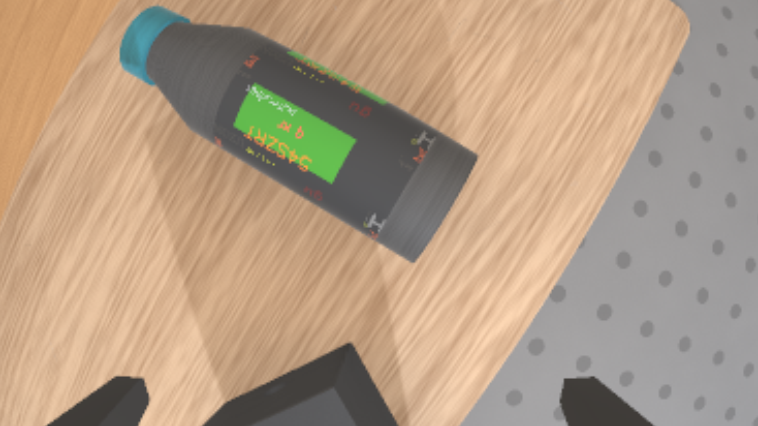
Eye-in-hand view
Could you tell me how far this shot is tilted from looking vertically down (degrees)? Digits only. 3
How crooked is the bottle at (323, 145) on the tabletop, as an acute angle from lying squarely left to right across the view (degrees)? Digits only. 31
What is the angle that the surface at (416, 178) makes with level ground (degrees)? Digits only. 4
